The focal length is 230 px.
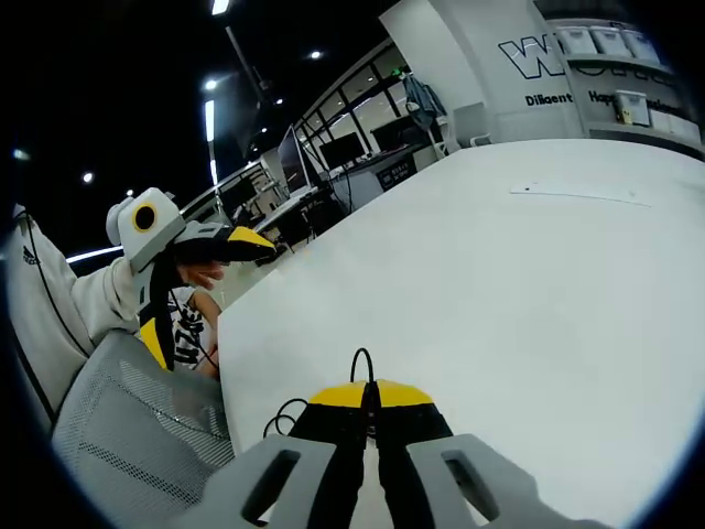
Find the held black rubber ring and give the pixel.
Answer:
(361, 364)

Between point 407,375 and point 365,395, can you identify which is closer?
point 365,395

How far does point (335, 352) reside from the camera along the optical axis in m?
0.237

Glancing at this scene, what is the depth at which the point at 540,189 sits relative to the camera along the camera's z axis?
31.8cm

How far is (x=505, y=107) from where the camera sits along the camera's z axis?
4.724 ft

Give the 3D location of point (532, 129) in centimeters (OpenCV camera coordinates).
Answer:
(81.3, -67.8, 74.0)

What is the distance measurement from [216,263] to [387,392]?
22.5cm

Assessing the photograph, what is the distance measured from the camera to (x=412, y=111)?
1945 mm

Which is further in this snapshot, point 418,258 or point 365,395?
point 418,258

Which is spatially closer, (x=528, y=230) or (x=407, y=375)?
(x=407, y=375)

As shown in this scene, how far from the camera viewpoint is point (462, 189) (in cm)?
47.7

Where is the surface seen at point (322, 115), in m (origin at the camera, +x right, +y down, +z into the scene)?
(-0.869, -3.308, 4.112)

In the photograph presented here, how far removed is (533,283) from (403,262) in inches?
7.16

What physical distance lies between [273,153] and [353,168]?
3.444 m

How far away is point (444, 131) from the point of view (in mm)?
2049

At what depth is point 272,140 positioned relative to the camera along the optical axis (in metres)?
4.432

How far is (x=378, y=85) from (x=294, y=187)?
3.410 meters

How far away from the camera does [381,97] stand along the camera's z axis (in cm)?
304.2
